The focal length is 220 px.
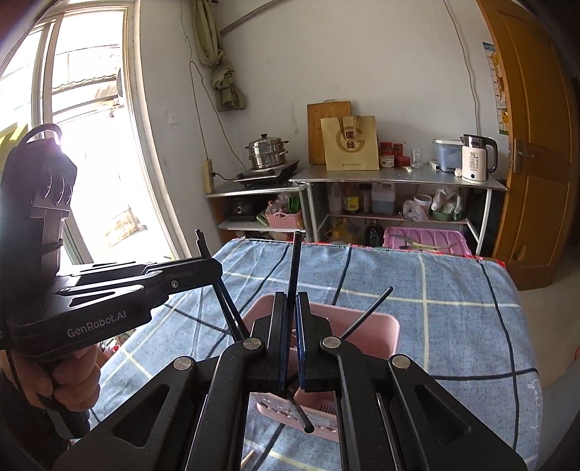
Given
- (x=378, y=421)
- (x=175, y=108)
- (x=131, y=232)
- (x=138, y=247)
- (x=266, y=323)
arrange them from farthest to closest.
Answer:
1. (x=131, y=232)
2. (x=138, y=247)
3. (x=175, y=108)
4. (x=266, y=323)
5. (x=378, y=421)

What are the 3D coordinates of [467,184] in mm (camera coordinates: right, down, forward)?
(840, -278, 770)

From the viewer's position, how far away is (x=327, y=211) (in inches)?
59.73

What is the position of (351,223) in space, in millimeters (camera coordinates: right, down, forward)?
(447, -140, 1544)

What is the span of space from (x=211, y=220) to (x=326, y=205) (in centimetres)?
81.1

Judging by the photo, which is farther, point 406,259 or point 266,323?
point 406,259

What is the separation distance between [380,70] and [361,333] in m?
1.531

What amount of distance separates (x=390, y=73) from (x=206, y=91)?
126.9cm

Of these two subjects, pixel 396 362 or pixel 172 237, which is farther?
pixel 172 237

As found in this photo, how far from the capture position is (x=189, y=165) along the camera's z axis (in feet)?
4.233

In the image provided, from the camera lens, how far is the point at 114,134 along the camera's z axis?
229.0 centimetres

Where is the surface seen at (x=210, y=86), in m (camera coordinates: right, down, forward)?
(-0.578, -1.165, 1.276)

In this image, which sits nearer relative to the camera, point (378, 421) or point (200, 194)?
point (378, 421)

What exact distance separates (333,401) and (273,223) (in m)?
1.193

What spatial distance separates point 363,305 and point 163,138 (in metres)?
1.364

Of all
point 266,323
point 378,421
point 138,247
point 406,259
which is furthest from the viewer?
point 138,247

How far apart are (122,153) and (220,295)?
377.7 cm

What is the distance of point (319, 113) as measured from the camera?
1.313 m

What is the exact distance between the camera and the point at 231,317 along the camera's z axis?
0.194m

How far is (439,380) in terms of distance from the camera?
20.6 centimetres

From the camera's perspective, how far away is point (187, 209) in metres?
1.340

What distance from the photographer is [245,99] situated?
145.7 cm

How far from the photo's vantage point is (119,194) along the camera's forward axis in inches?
117.03
